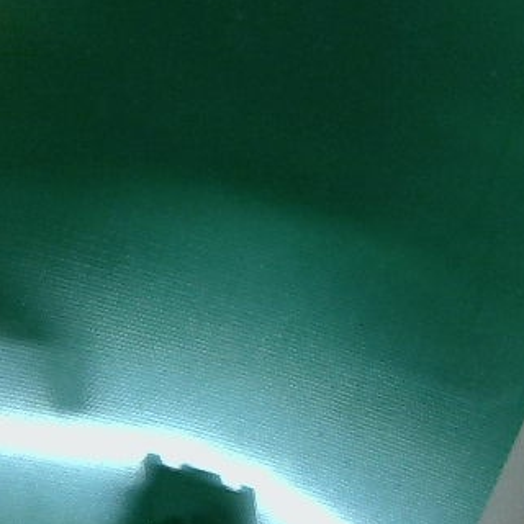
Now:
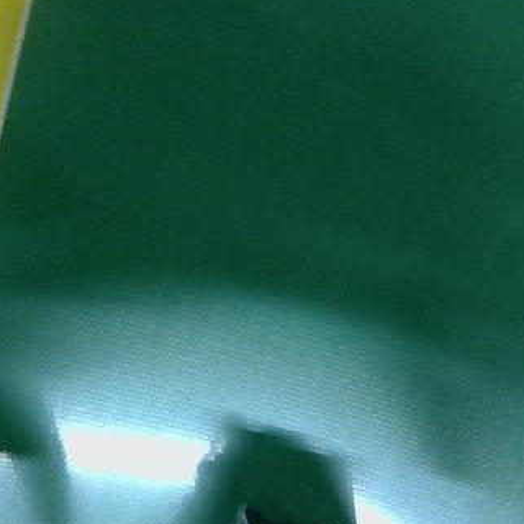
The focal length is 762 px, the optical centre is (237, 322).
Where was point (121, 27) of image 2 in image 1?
[61, 14]
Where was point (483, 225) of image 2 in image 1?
[379, 187]
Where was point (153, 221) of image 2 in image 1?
[91, 182]
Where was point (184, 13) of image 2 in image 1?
[115, 3]
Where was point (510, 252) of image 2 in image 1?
[403, 212]
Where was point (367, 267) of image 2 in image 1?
[279, 224]
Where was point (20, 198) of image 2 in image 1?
out of view
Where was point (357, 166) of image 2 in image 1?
[268, 135]
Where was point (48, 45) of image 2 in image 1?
out of view
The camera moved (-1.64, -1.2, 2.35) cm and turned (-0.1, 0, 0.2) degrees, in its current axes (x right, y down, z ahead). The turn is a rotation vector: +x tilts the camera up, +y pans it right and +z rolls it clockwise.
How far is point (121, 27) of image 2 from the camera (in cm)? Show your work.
Match in image 1: (61, 14)
Lens distortion: small
Without the rotation = (61, 14) rotated by (0.1, 0, -0.2) degrees = (60, 13)
Parallax in x = 60 - 121 = -61 px
Pixels from centre = 60 - 237 = -177 px
Depth = (focal length × move right - pixels from centre × move ahead) / parallax = (762 × (-1.64) - (-177) × 2.35) / (-61) = (-1249.68 - (-415.95)) / (-61) = -833.73 / (-61) = 13.7 cm
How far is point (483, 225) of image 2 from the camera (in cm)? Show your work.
Match in image 1: (379, 187)
Lens distortion: small
Without the rotation = (379, 187) rotated by (0.1, 0, -0.2) degrees = (379, 185)
Parallax in x = 379 - 483 = -104 px
Pixels from centre = 379 - 237 = 142 px
Depth = (focal length × move right - pixels from centre × move ahead) / parallax = (762 × (-1.64) - 142 × 2.35) / (-104) = (-1249.68 - 333.7) / (-104) = -1583.38 / (-104) = 15.2 cm
